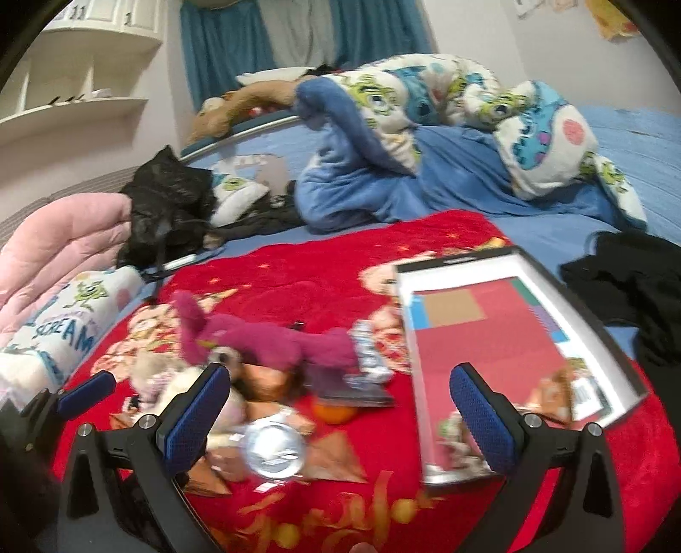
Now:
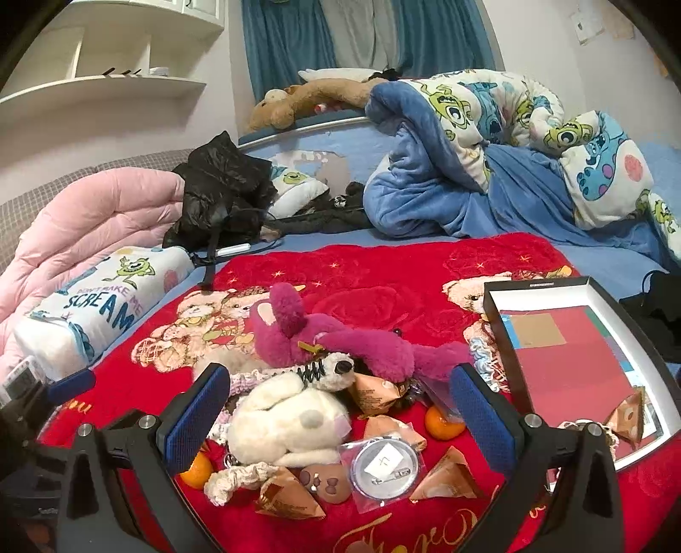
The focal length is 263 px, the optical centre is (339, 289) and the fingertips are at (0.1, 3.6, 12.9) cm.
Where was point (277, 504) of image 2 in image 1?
[188, 481]
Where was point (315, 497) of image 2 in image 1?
[220, 476]
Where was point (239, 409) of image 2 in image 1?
[159, 403]
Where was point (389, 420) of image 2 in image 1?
[275, 405]
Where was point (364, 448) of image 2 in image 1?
[250, 431]
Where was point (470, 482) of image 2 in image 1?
[357, 466]
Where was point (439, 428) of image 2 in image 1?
[323, 412]
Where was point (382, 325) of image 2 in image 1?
[296, 318]
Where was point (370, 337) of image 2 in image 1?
[256, 331]
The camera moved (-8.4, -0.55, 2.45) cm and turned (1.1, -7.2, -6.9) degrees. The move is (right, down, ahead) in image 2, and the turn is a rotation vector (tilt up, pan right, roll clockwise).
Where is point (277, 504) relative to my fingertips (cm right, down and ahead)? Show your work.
Match in image 1: (188, 481)
Lens distortion: too large to triangulate
Depth ~ 13.3 cm
Right of the camera ~ -4.3 cm
Down from the camera ~ 15.0 cm
Offset = (right, down, depth) - fingertips = (-4.3, 15.0, 13.3) - (0.1, 3.6, 12.9) = (-4.4, 11.4, 0.4) cm
Would closing now pinch that exact spot? no
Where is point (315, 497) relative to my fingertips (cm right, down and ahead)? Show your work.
Match in image 1: (220, 476)
Lens distortion: too large to triangulate
Depth ~ 15.8 cm
Right of the camera ~ -1.8 cm
Down from the camera ~ 16.4 cm
Offset = (right, down, depth) - fingertips = (-1.8, 16.4, 15.8) - (0.1, 3.6, 12.9) = (-1.9, 12.8, 2.9) cm
Would closing now pinch that exact spot? no
